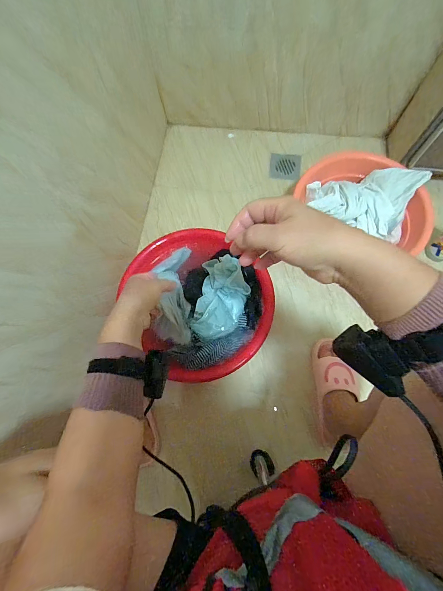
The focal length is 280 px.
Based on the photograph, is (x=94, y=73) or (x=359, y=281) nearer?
(x=359, y=281)

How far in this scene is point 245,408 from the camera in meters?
0.70

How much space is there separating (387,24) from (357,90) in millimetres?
148

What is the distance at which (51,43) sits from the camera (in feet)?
1.41

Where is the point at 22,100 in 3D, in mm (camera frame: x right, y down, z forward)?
(-278, -272, 385)

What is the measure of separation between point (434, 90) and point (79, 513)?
1.12 meters

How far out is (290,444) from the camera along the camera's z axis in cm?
63.9

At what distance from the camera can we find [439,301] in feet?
0.69

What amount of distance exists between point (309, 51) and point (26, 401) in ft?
3.24

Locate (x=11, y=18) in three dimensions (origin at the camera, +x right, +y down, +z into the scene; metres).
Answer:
(-0.272, -0.359, 0.358)

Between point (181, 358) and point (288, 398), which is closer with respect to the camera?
point (181, 358)

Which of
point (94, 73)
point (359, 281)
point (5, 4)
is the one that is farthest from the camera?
point (94, 73)

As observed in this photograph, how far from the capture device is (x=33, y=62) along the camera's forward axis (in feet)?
1.31

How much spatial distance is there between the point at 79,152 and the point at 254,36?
1.778ft

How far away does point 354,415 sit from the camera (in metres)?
0.59

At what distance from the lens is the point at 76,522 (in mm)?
276

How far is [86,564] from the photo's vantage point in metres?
0.27

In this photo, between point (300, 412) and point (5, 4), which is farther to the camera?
point (300, 412)

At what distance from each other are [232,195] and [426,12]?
0.58 meters

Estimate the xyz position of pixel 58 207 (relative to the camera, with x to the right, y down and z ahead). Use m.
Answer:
(-0.289, -0.155, 0.490)

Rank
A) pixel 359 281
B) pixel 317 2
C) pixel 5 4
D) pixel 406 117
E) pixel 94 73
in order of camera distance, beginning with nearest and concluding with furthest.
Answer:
pixel 359 281
pixel 5 4
pixel 94 73
pixel 317 2
pixel 406 117

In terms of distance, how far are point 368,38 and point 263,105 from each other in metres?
0.29

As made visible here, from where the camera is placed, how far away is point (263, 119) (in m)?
0.89
